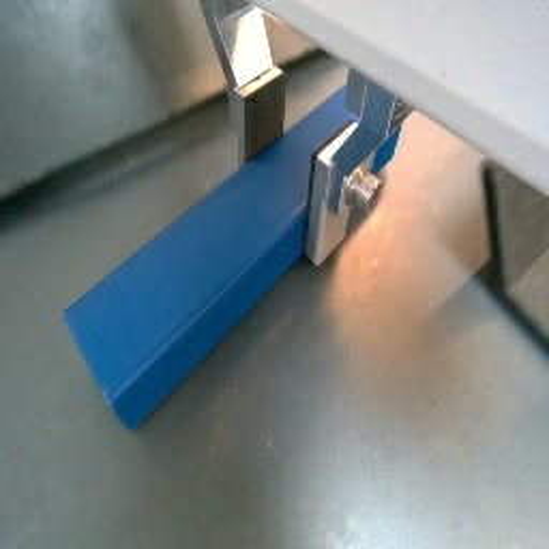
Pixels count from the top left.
Query: Of pixel column 539, row 258 and pixel column 447, row 481, which is a longer way from the camera?
Result: pixel column 539, row 258
Query: Depth check: which is nearer the camera, pixel column 369, row 217 or pixel column 71, row 331?
Result: pixel column 71, row 331
Query: Depth reading at pixel column 230, row 361 (cm)? Leave out the unit.
Result: 12.4
